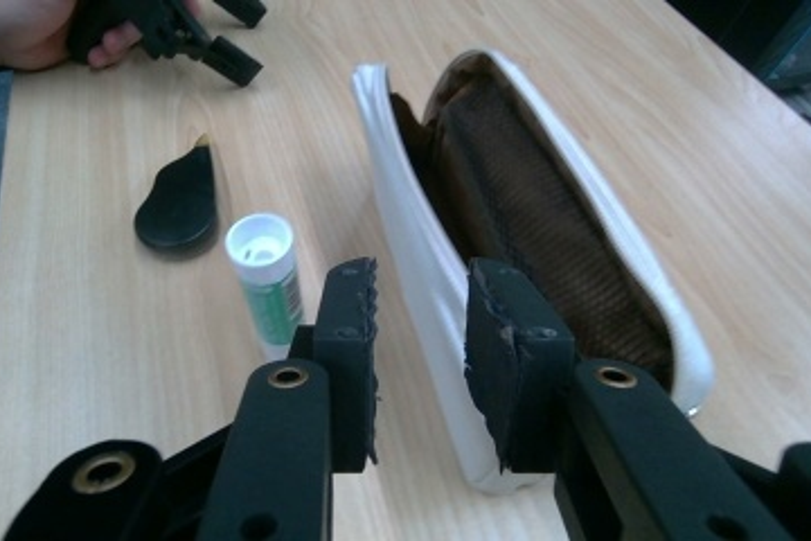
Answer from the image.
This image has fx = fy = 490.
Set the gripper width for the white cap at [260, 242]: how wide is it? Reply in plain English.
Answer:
Around 2.6 cm across.
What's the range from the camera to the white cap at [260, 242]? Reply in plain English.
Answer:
It's roughly 19.0 cm from the lens.
